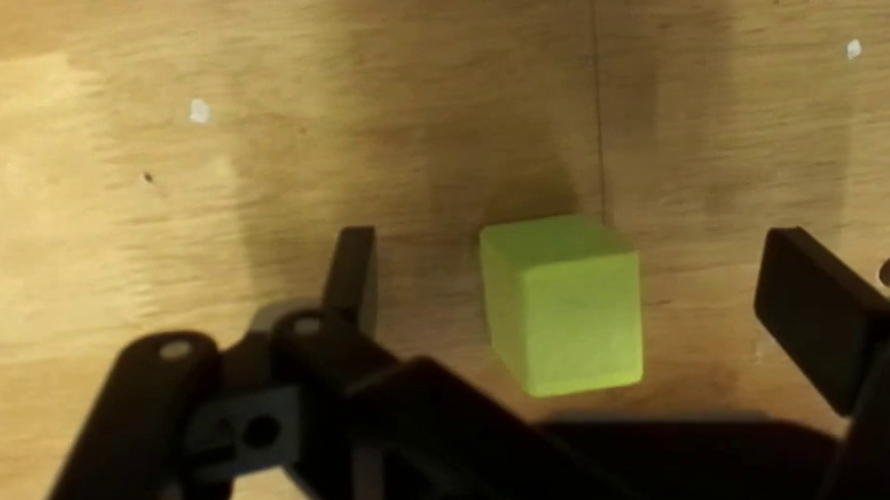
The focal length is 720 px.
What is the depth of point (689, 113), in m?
0.180
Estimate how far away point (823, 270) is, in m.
0.138
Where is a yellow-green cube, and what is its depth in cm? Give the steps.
Location: (569, 314)
Endpoints: (553, 216), (574, 393)
Size in the image = √((574 − 553)² + (393 − 216)²) = 178 px
Physical size ≈ 4.3 cm
Depth = focal length × physical size / size in the image = 720 × 4.3 / 178 = 17.4 cm
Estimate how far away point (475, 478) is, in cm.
7.7
